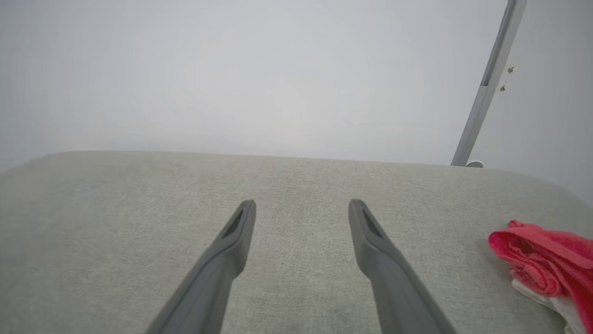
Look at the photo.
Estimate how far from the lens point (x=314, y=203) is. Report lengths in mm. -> Estimated at 289 mm.
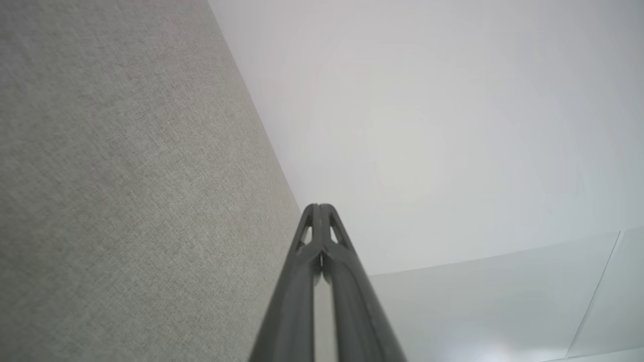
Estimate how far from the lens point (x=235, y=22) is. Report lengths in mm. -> Estimated at 484 mm.
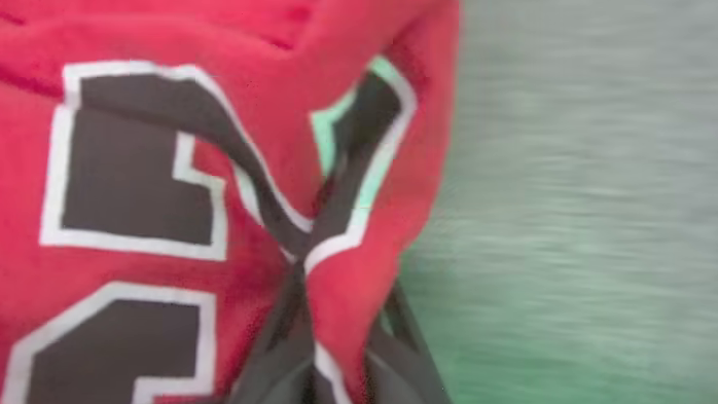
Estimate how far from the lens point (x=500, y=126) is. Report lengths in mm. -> Estimated at 103 mm.
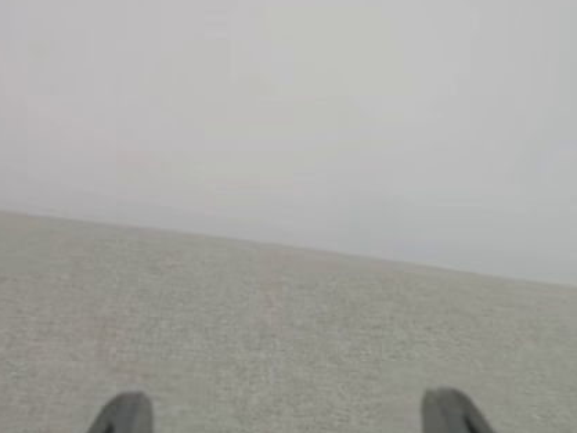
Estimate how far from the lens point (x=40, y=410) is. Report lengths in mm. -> Estimated at 274 mm.
